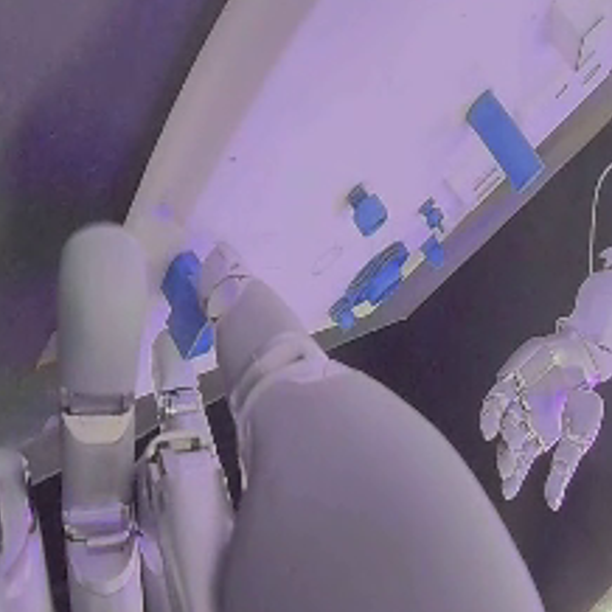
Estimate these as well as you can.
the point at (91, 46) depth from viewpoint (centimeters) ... 6
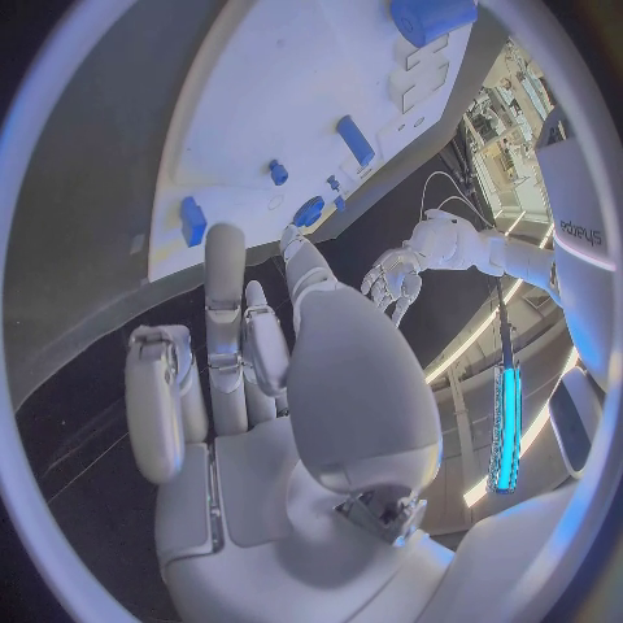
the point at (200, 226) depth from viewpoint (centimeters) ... 11
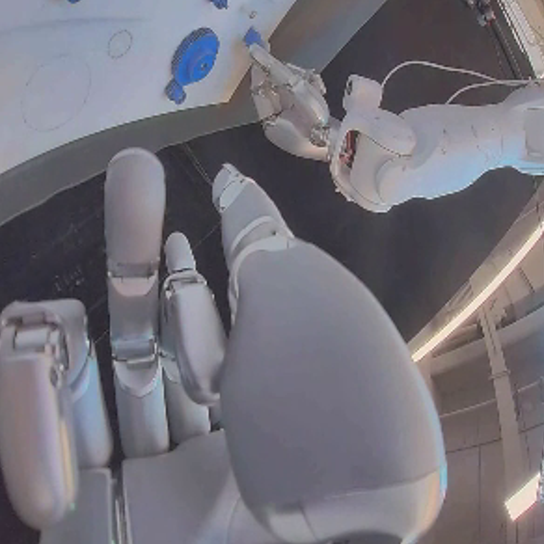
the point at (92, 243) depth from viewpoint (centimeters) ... 66
